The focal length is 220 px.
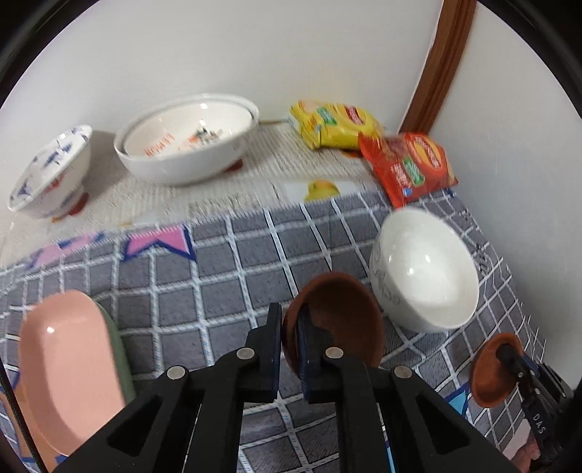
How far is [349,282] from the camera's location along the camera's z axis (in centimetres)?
13.0

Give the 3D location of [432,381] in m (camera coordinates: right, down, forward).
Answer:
(0.143, 0.126, 0.160)

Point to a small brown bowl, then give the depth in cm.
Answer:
(346, 320), 13.9 cm

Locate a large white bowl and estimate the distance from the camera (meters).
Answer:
(189, 138), 0.291 meters

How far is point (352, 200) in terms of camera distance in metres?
0.261

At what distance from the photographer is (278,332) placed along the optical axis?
0.095 metres

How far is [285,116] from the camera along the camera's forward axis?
0.378 meters

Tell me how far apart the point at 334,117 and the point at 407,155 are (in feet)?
0.425

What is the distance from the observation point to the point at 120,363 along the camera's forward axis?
114mm

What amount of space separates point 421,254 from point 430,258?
13 millimetres

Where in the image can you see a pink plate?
(66, 371)

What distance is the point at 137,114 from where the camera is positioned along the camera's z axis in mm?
259

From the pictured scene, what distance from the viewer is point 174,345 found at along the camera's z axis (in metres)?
0.156

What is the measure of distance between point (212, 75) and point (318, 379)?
410 millimetres

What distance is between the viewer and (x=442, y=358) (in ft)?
0.566

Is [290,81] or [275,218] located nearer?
[275,218]

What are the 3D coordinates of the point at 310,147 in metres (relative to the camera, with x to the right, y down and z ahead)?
(0.035, -0.164, 0.320)

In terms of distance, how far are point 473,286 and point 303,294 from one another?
0.595ft

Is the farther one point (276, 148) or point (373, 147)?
point (276, 148)

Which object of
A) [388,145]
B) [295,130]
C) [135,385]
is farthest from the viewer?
[295,130]

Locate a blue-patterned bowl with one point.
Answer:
[51,171]
